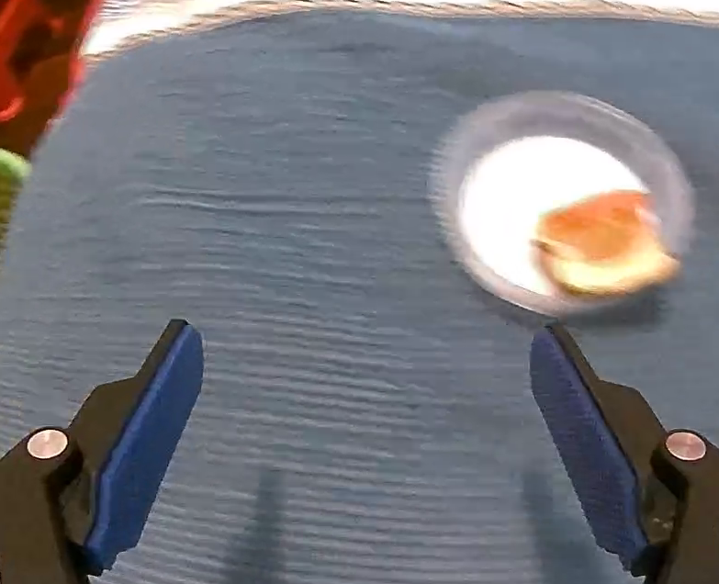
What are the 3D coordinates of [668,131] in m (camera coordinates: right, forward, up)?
(0.135, 0.212, 0.064)

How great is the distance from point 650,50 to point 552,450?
8.13 inches

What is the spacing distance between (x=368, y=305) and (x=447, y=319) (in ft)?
0.09

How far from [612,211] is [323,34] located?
0.571ft

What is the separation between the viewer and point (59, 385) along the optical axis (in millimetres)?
201

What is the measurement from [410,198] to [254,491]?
0.403ft

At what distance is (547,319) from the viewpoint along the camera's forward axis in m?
0.19

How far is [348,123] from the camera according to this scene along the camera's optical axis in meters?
0.24

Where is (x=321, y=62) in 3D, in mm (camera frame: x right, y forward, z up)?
(-19, 258, 110)

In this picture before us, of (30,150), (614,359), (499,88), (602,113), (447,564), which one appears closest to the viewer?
(447,564)

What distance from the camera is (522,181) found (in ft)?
0.69

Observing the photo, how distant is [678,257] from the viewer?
18.9 cm

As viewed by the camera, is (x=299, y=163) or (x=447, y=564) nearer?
(x=447, y=564)

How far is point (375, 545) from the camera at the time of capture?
0.513 ft

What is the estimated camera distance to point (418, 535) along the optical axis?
15.8 cm

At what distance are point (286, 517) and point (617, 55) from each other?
0.820 feet

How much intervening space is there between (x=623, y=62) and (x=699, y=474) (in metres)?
0.23

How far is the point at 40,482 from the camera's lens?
0.225ft

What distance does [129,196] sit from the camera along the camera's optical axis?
0.776 ft

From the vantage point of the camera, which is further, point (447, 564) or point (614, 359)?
point (614, 359)

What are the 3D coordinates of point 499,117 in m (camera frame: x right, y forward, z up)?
(0.058, 0.221, 0.071)

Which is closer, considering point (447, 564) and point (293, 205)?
point (447, 564)

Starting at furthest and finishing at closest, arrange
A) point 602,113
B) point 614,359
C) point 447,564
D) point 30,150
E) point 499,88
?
point 30,150 > point 499,88 > point 602,113 > point 614,359 > point 447,564
